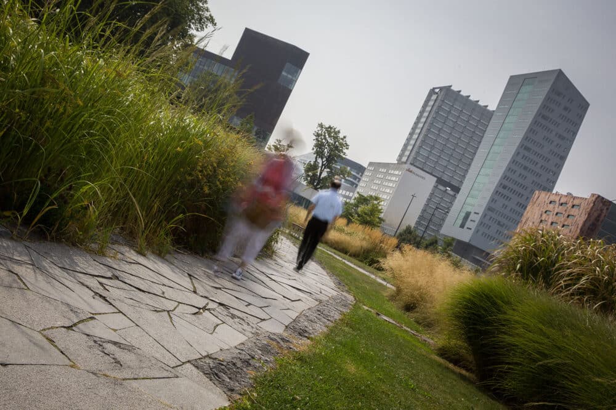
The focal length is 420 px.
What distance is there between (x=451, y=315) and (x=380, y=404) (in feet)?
10.6

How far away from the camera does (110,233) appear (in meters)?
3.46

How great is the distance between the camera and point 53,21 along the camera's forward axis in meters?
3.02

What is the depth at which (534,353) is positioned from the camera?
13.4 ft

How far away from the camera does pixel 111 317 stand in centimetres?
237

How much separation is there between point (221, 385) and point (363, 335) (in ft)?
10.6

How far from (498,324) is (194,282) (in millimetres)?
3580

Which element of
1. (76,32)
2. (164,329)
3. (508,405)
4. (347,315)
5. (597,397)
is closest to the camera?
(164,329)

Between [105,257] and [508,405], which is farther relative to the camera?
[508,405]

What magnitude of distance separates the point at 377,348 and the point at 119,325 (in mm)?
3346

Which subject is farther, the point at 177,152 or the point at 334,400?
the point at 177,152

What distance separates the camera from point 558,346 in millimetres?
3967

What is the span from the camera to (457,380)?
5.19m

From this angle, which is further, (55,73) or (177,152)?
(177,152)

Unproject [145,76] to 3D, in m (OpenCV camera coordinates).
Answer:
(-1.56, -1.24, 4.09)

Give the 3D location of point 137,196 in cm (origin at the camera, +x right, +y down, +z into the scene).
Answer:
(-163, -8, 404)

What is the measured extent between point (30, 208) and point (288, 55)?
2598 inches

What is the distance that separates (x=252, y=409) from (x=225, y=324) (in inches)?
49.0

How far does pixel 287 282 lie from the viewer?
6344 mm

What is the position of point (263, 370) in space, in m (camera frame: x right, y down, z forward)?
(-0.28, 1.05, 2.69)

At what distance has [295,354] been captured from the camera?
10.7 ft

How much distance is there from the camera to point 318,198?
269 inches

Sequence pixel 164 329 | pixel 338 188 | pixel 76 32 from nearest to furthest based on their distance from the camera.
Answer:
pixel 164 329 < pixel 76 32 < pixel 338 188
